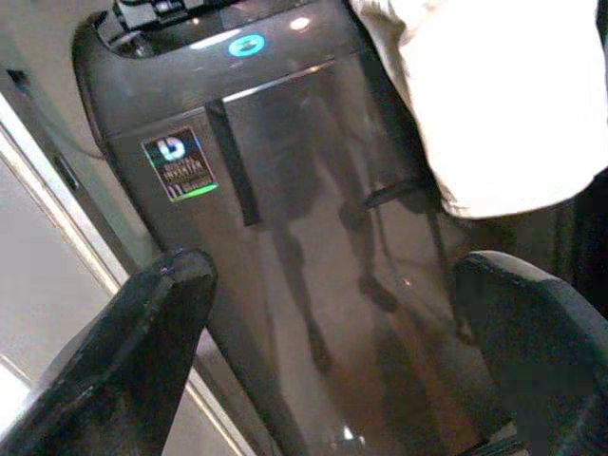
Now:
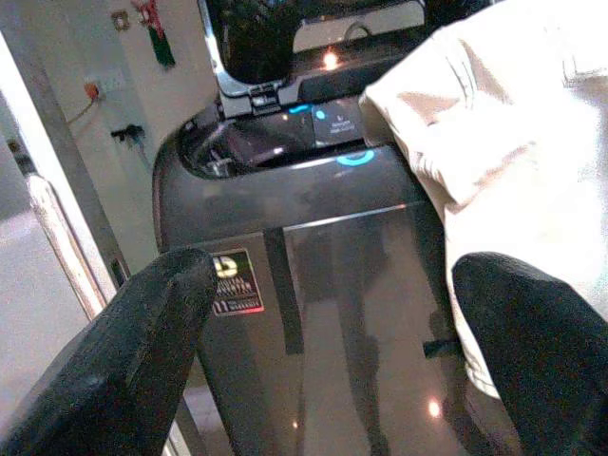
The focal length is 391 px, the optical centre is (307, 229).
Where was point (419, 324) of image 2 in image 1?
[358, 175]
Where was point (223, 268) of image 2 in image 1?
[171, 150]
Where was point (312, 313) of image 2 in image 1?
[263, 179]
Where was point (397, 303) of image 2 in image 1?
[337, 158]
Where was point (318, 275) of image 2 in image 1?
[263, 142]
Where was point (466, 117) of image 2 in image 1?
out of view
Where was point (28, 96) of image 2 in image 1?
out of view
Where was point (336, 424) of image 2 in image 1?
[301, 284]
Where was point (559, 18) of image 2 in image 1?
out of view
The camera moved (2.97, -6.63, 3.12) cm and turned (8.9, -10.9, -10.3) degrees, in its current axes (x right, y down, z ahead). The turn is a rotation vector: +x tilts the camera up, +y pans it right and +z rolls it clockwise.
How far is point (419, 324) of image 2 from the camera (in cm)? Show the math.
In image 1: (358, 175)
Lens distortion: small
With the camera's turn undone = (358, 175) rotated by (-8.9, 10.9, 10.3) degrees = (439, 252)
Parallax in y = 252 − 324 = -72 px
Pixels from centre = 252 − 229 = 23 px
Depth = (focal length × move down − pixels from centre × move ahead) / parallax = (391 × (-6.63) − 23 × 3.12) / (-72) = (-2592.33 − 71.76) / (-72) = -2664.09 / (-72) = 37.0 cm
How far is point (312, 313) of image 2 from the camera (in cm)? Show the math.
In image 1: (263, 179)
Lens distortion: small
With the camera's turn undone = (263, 179) rotated by (-8.9, 10.9, 10.3) degrees = (342, 240)
Parallax in y = 240 − 313 = -73 px
Pixels from centre = 240 − 229 = 11 px
Depth = (focal length × move down − pixels from centre × move ahead) / parallax = (391 × (-6.63) − 11 × 3.12) / (-73) = (-2592.33 − 34.32) / (-73) = -2626.65 / (-73) = 36.0 cm
